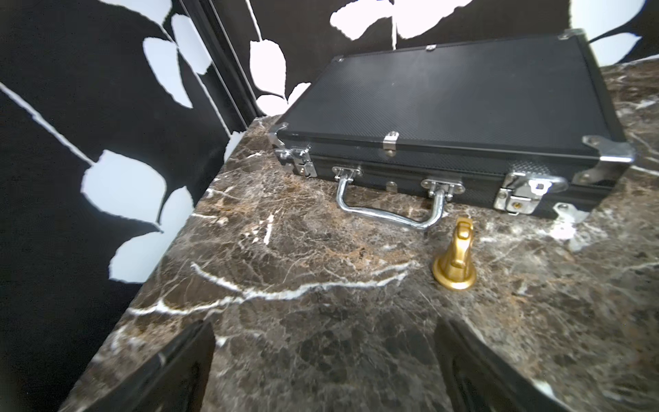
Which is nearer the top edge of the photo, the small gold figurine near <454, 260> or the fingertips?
the small gold figurine near <454, 260>
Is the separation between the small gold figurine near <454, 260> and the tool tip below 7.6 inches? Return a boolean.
true
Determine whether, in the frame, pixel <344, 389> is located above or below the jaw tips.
below
